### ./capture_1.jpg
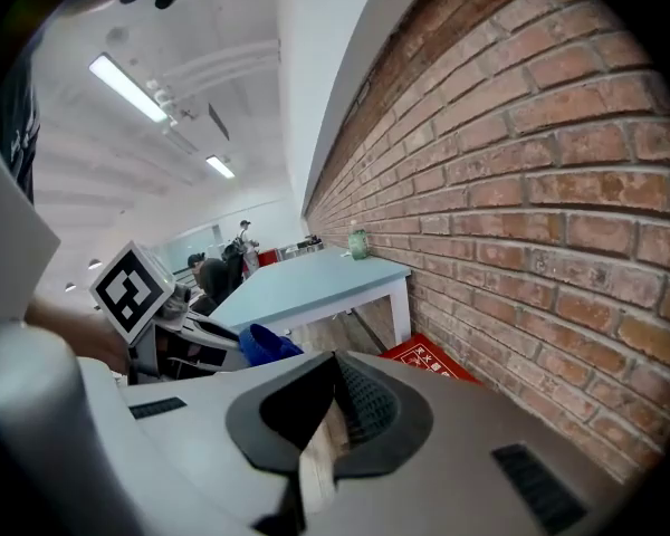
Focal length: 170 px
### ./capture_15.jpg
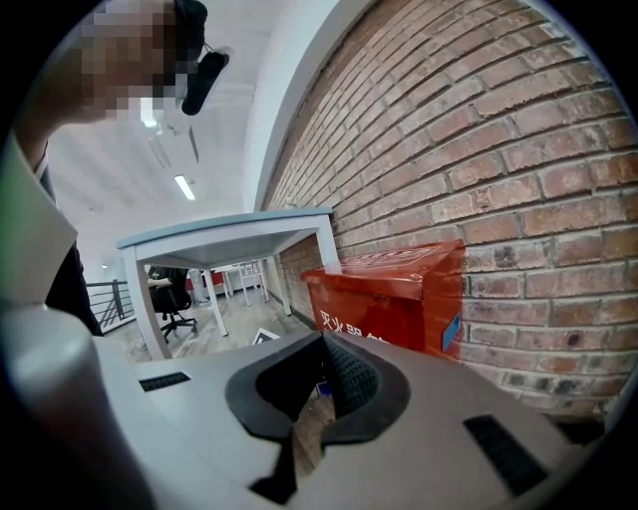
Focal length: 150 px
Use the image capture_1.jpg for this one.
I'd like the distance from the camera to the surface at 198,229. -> Approx. 4.19 meters
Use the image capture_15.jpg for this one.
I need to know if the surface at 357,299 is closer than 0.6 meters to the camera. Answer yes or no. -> Yes
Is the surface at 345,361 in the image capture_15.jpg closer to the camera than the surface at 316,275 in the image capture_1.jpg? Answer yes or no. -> Yes
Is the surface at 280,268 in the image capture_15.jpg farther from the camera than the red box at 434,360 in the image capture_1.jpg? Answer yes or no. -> Yes
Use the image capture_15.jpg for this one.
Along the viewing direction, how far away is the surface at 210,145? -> Approx. 2.16 meters
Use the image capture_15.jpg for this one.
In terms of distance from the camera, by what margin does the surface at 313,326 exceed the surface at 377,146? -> Approx. 0.74 meters
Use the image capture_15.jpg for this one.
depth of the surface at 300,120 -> Approx. 0.74 meters
